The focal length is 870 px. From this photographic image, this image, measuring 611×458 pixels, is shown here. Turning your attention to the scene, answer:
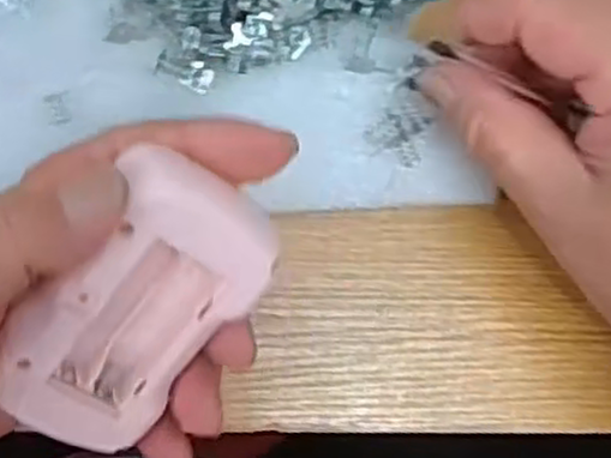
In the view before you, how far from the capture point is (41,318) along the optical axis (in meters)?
0.220

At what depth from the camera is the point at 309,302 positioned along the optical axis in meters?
0.312

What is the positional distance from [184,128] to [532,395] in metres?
0.175

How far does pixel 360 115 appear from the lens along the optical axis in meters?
0.306

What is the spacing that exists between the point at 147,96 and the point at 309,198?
0.064m

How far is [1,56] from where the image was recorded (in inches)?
11.21

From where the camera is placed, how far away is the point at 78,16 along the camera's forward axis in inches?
11.35

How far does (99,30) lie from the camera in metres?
0.289

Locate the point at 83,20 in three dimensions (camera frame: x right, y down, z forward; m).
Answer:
(-0.075, -0.069, 0.289)

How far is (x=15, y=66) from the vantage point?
285 mm

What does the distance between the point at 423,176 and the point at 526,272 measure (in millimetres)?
52

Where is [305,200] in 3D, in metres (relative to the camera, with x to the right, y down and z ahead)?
(-0.002, -0.009, 0.303)

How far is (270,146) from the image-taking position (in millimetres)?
228

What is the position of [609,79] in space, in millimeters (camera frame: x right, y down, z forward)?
(74, -37, 247)

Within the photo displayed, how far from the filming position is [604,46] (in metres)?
0.246

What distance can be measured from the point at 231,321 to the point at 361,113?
0.321ft

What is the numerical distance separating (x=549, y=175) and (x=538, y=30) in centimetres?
3.9
